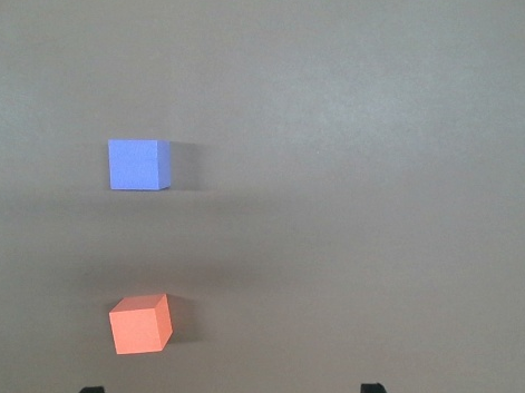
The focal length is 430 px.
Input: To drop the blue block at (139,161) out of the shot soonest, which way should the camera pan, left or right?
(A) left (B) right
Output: (B) right
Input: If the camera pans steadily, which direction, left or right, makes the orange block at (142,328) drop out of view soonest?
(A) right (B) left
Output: (A) right
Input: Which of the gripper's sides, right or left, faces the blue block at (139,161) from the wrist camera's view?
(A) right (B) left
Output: (B) left
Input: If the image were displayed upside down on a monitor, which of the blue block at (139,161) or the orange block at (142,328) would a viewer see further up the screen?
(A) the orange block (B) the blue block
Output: (A) the orange block
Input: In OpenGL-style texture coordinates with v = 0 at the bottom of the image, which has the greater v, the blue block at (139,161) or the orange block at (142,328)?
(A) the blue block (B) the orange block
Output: (A) the blue block
